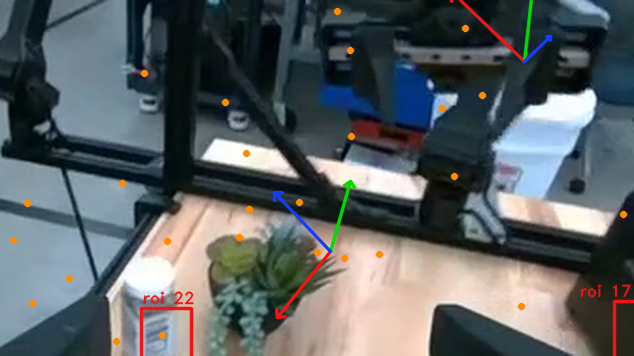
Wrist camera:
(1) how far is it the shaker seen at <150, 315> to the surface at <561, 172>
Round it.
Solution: roughly 266 cm
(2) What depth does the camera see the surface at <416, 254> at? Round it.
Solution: roughly 81 cm
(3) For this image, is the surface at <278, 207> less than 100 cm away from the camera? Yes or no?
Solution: yes
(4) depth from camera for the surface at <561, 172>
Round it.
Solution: roughly 289 cm
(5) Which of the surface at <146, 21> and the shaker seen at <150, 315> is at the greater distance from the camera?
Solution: the surface at <146, 21>
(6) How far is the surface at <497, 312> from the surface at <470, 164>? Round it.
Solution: roughly 18 cm
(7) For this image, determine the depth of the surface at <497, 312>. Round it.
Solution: roughly 73 cm
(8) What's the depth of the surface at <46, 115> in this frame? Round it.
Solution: roughly 85 cm
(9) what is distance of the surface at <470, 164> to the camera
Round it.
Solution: roughly 77 cm
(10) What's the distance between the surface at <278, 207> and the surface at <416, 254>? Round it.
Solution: roughly 19 cm
